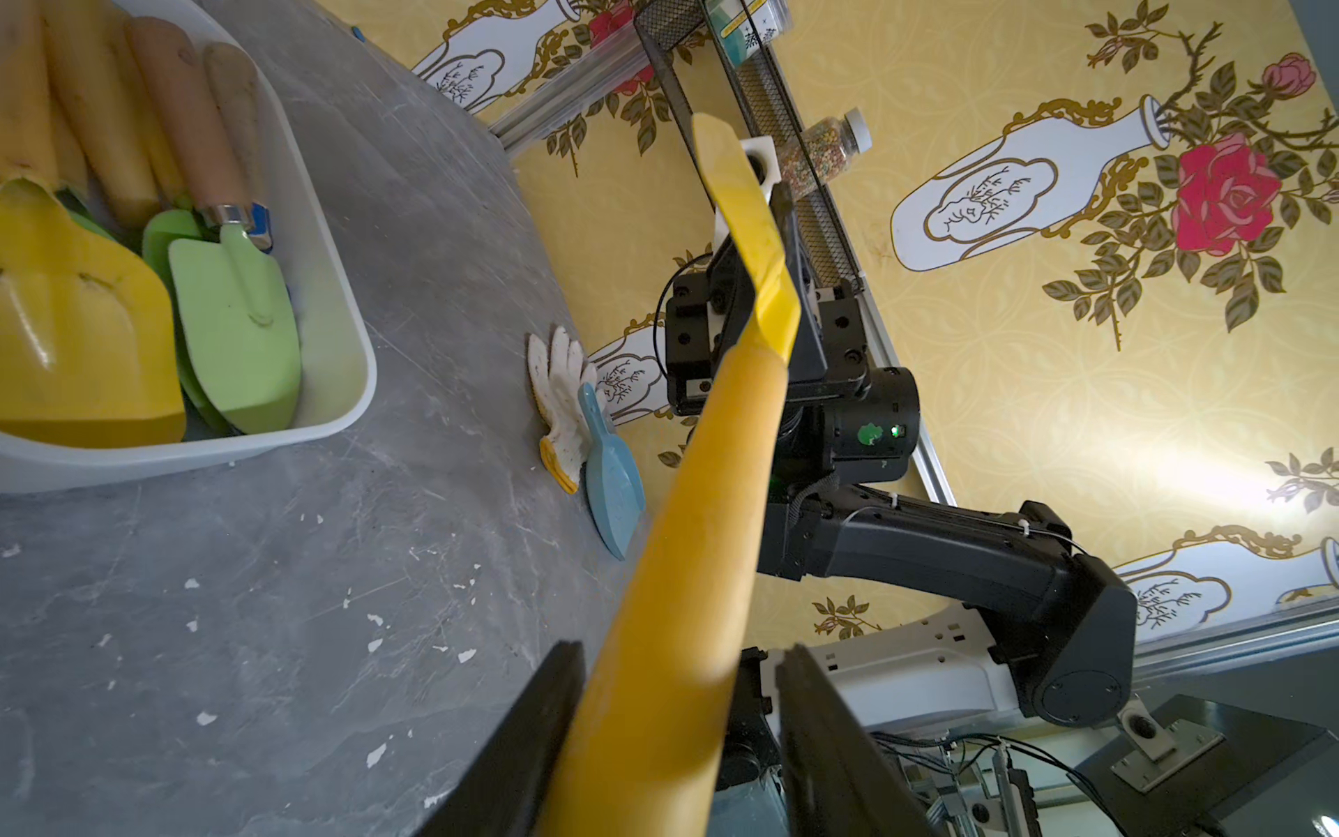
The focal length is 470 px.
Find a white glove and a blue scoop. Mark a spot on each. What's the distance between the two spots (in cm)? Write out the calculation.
White glove: pixel (560, 370), depth ~ 60.3 cm
Blue scoop: pixel (616, 495), depth ~ 58.9 cm
Offset in the image plane ~ 16.6 cm
Depth offset = 60.3 - 58.9 = 1.4 cm
Distance = sqrt(offset in the image plane**2 + depth offset**2) = sqrt(16.6**2 + 1.4**2) = 16.7 cm
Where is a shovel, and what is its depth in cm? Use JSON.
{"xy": [239, 326], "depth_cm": 23.1}
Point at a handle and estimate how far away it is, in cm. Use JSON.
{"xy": [164, 54], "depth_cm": 21.8}
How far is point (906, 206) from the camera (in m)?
0.656
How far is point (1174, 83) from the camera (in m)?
0.574
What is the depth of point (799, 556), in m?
0.322
